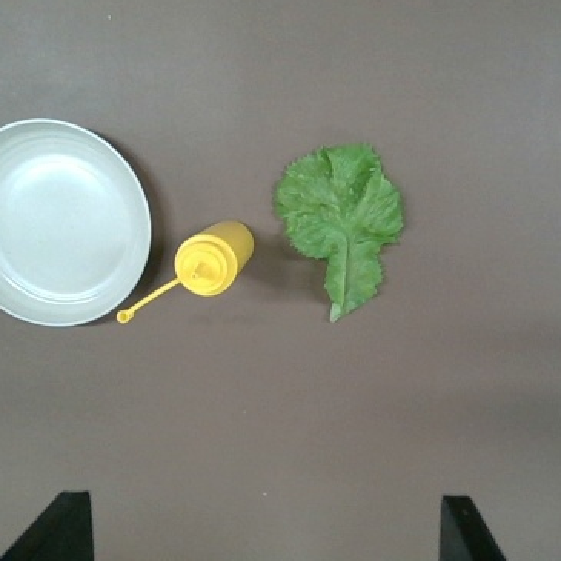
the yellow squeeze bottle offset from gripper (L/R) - Left 5.9 cm
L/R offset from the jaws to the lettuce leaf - Right 3.8 cm
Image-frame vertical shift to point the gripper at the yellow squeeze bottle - Up
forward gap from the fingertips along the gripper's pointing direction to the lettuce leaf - 41.3 cm
